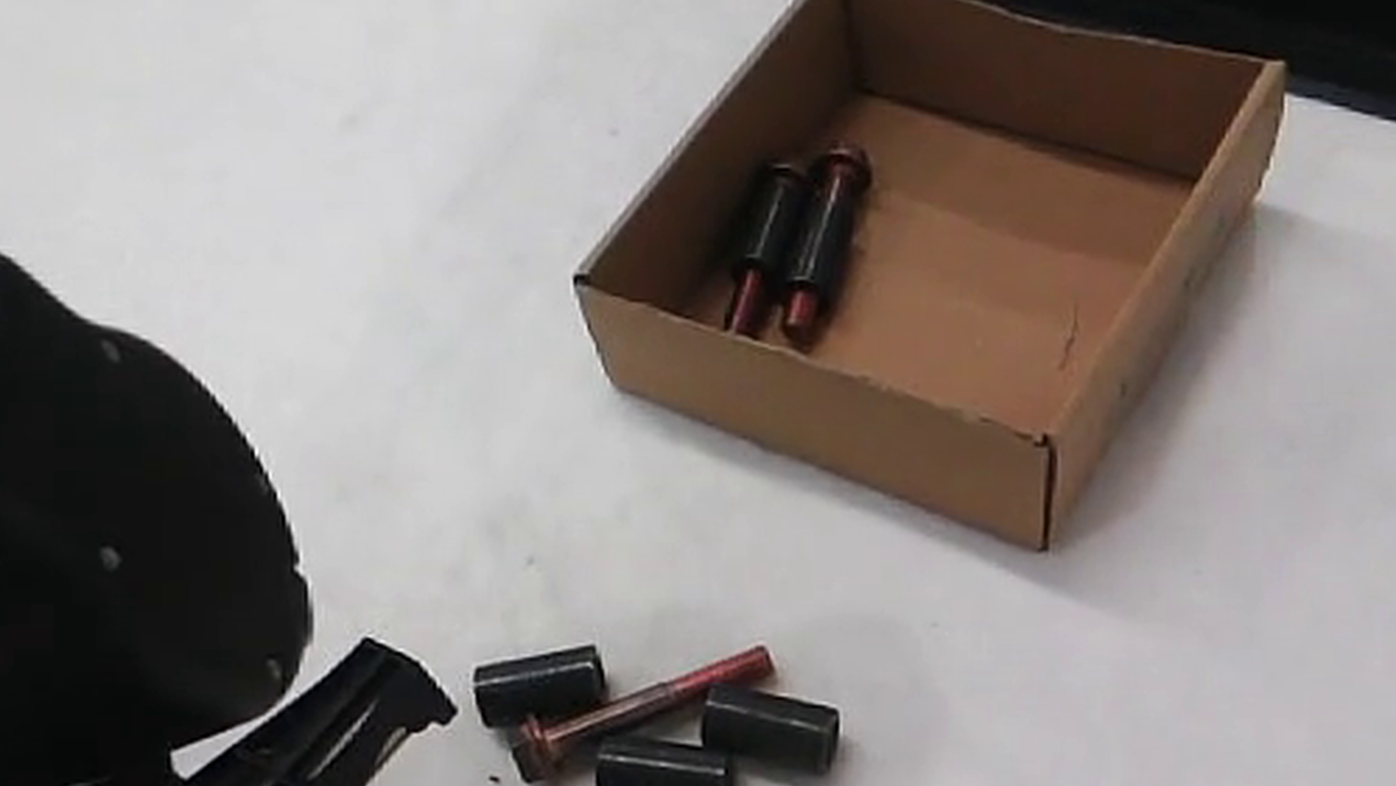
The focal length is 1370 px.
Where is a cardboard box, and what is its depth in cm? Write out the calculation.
Position in the image: (1170, 272)
Endpoints: (693, 125), (1180, 316)
Size in the image = √((1180 - 693)² + (316 - 125)²) = 523 px
Real size ≈ 14.9 cm
Depth = focal length × real size / size in the image = 1370 × 14.9 / 523 = 39.0 cm
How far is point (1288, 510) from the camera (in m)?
0.365
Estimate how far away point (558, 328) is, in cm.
44.4
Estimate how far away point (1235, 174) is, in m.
0.380
